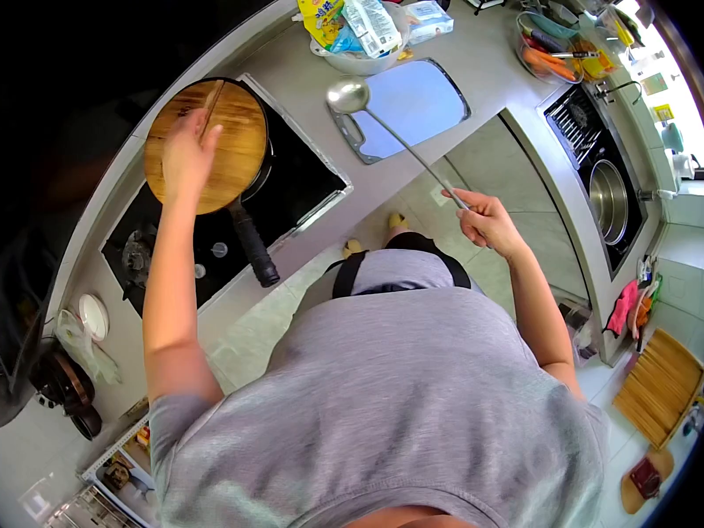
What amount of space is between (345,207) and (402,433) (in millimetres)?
528

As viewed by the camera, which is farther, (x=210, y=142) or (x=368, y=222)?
(x=368, y=222)

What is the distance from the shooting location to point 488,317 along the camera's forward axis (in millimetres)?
230

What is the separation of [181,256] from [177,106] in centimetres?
40.7

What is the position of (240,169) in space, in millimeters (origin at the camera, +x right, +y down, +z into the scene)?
(-222, -193, 489)

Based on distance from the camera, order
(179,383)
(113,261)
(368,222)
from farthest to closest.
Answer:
(368,222), (113,261), (179,383)

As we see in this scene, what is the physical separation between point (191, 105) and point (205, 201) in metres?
0.229

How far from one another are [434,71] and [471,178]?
0.674 metres

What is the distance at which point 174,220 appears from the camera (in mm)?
297

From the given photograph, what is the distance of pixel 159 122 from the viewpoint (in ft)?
1.445

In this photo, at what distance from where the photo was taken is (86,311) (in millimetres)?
663

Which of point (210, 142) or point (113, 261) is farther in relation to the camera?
point (113, 261)

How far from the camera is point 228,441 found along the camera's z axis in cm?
16.8

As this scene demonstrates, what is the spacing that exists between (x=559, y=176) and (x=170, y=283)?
0.957 metres

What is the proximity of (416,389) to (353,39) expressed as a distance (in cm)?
70.3

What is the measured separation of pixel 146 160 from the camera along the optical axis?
450 millimetres

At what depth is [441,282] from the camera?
0.359 meters

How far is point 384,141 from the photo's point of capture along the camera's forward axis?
61.0 centimetres

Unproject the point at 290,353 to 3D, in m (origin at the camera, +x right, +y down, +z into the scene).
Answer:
(-0.055, 0.083, 0.234)

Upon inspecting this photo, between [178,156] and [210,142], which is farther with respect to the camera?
[210,142]

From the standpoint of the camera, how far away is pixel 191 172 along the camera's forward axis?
298mm

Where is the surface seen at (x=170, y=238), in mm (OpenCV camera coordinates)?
(-239, -34, 298)

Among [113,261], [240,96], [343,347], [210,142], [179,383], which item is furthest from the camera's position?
[113,261]
